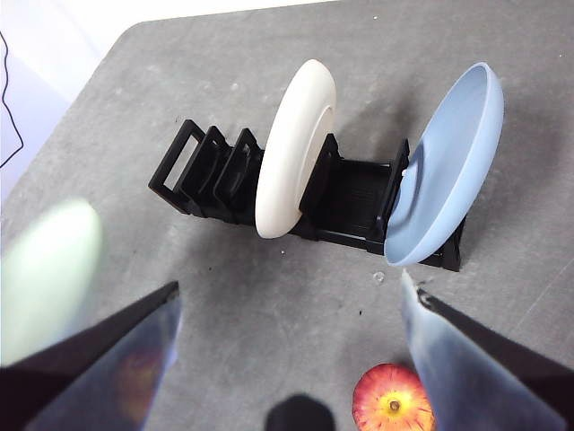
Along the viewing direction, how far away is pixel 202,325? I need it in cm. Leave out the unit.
50.7
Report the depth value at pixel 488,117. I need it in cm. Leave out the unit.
29.0
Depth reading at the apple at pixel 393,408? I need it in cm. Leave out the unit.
33.2
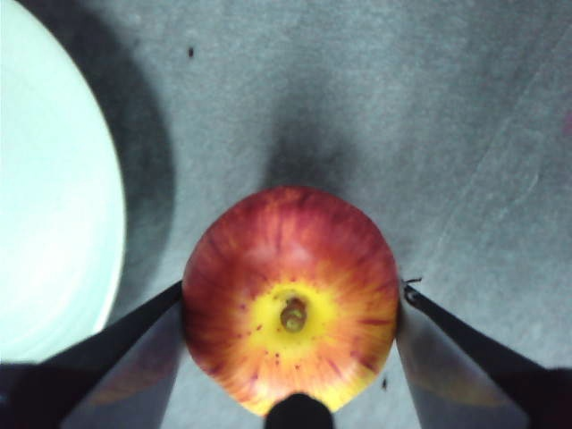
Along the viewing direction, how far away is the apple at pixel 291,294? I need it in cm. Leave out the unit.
10.7
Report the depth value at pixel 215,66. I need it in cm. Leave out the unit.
17.3
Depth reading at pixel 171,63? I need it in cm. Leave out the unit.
17.4
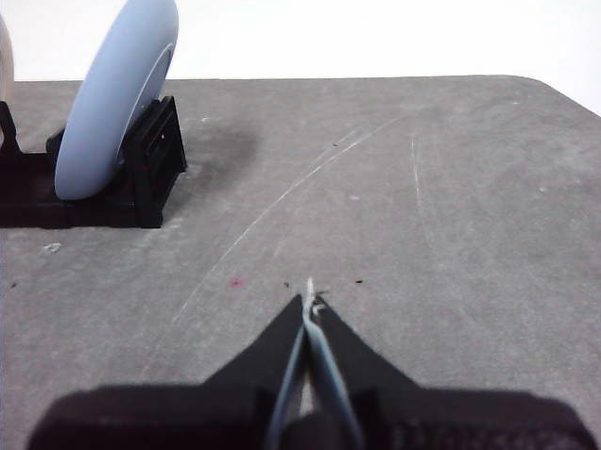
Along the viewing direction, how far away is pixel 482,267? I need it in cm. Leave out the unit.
32.2
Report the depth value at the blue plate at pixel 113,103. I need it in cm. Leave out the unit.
28.5
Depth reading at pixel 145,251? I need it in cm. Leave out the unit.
34.4
